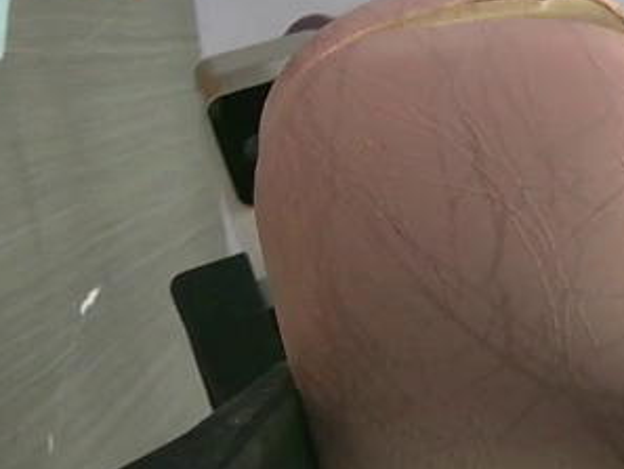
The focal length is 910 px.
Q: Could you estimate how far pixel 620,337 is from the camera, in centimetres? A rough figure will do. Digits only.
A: 12
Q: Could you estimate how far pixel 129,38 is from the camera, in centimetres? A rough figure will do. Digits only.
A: 64
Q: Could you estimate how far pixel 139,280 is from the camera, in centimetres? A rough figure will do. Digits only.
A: 62
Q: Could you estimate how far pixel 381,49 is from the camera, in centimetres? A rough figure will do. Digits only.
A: 12
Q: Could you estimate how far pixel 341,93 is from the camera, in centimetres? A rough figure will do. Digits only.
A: 12
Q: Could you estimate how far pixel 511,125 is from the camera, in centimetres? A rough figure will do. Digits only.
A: 11
